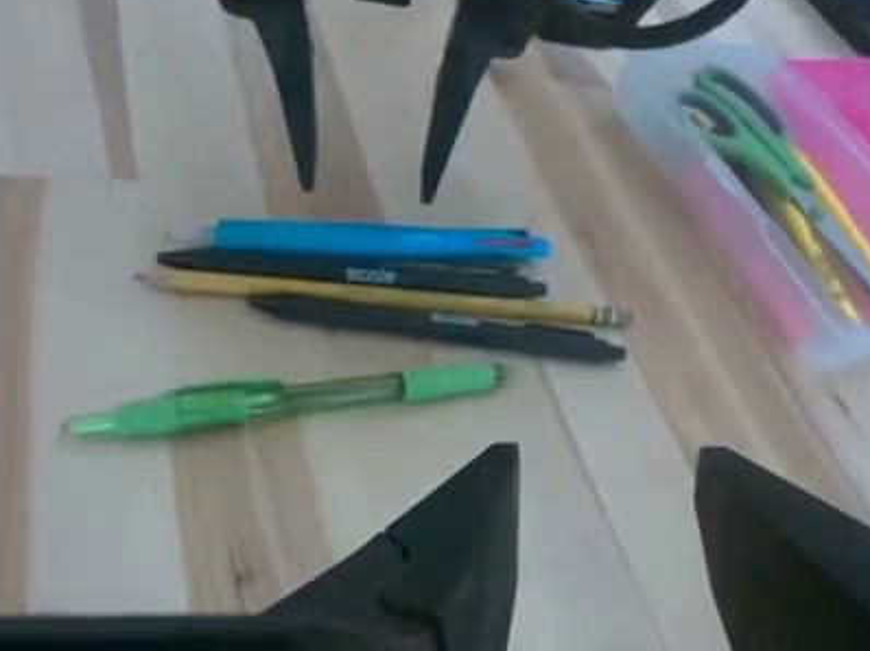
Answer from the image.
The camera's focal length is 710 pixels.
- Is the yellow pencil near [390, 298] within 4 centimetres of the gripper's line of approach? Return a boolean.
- False
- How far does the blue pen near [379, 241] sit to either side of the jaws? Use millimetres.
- 75 millimetres to the left to line up with the blue pen near [379, 241].
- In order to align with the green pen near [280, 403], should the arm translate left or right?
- My answer: left.
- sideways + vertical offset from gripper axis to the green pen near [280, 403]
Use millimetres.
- To line the gripper up with the green pen near [280, 403] in its own frame, it should move 94 millimetres to the left and 39 millimetres down.
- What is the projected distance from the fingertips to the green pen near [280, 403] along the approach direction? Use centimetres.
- The green pen near [280, 403] is 10.9 centimetres ahead.
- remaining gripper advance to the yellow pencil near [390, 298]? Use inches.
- That'd be 6.4 inches.
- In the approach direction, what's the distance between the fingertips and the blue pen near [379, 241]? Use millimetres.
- I'd say 179 millimetres.
